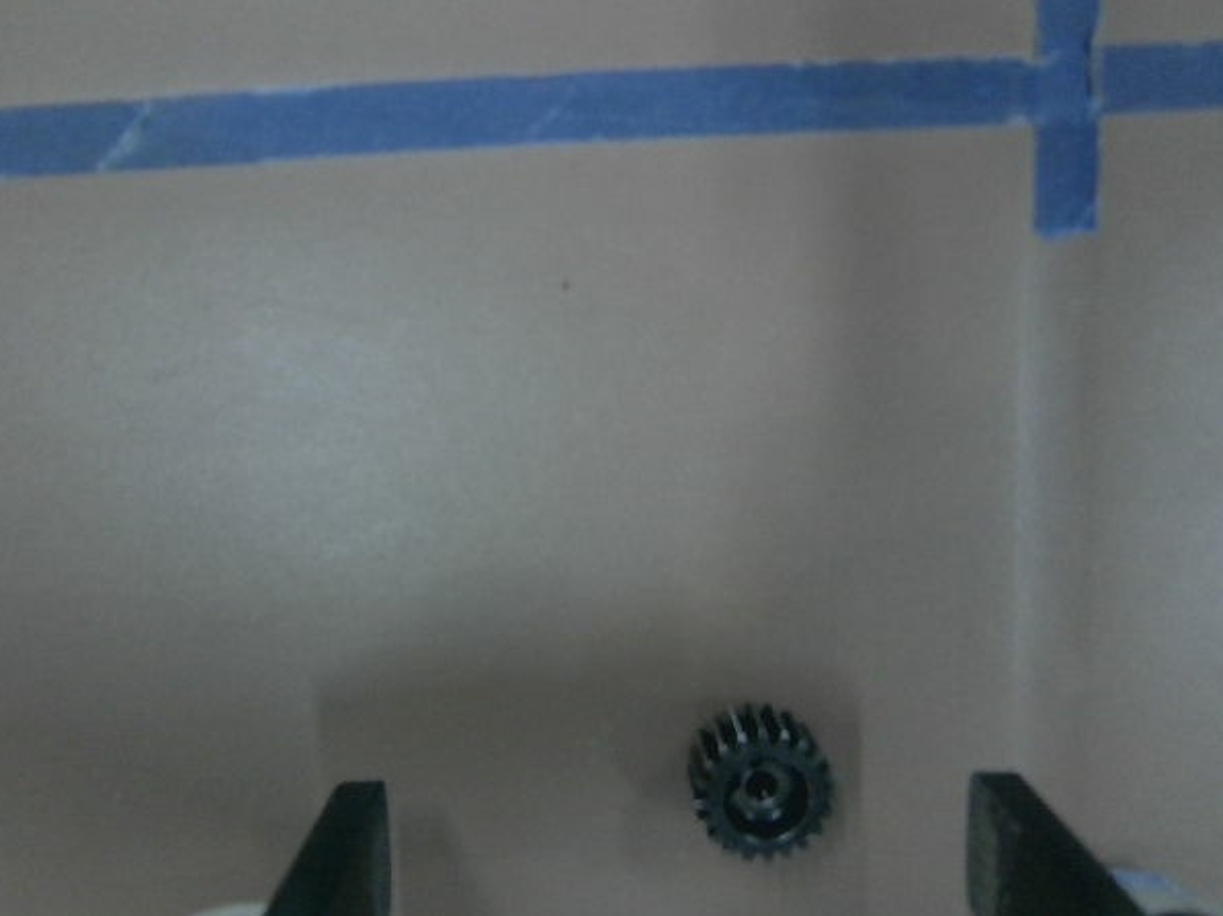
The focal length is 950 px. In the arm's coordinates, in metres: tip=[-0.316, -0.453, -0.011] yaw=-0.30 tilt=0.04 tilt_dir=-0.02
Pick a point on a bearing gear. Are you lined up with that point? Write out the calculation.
Bearing gear: at (758, 783)
Spot straight below the gripper: (671, 797)
Offset right in the picture ≈ 0.014 m
Offset up in the picture ≈ 0.006 m
Picture right, in the arm's axes = (cos(yaw), sin(yaw)) = (cos(-0.30), sin(-0.30)) = (0.955, -0.296)
Picture up, in the arm's axes = (-sin(yaw), cos(yaw)) = (0.296, 0.955)
Move = offset right × picture right + offset up × picture up = 0.014 × (0.955, -0.296) + 0.006 × (0.296, 0.955) = (0.015, 0.002) m
Goal = tip + move = (-0.316, -0.453) + (0.015, 0.002) = (-0.301, -0.451) m
Length of the move = √(0.015² + 0.002²) = 0.015 m
Lined up (within 0.02 m)? 0.015 < 0.02, so yes
